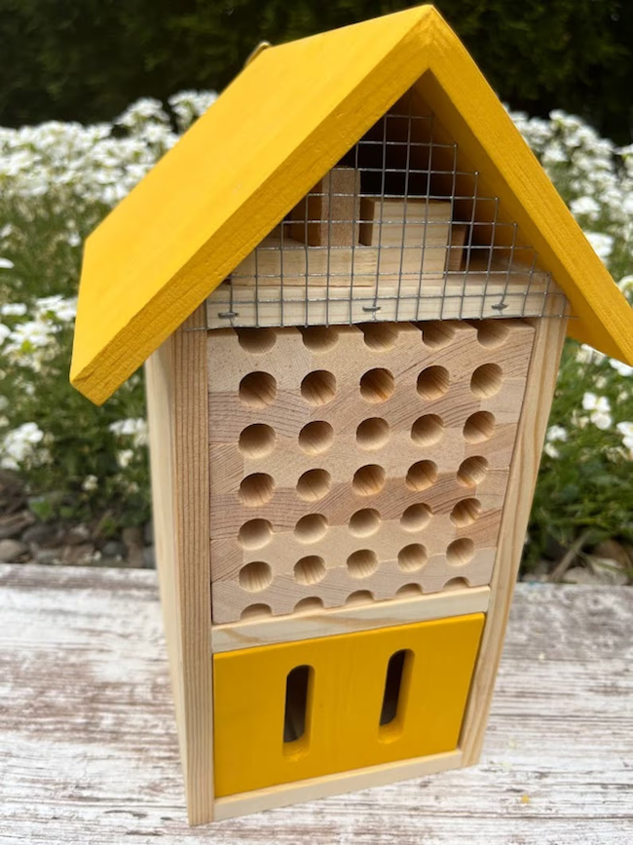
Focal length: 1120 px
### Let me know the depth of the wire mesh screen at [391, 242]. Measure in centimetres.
36.3

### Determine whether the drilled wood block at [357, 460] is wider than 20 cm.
no

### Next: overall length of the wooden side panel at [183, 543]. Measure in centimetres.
17.0

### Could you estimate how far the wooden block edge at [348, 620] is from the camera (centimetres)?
41.4

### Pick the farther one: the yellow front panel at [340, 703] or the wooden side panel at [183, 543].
yellow front panel

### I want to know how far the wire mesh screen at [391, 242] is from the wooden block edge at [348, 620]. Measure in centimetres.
14.2

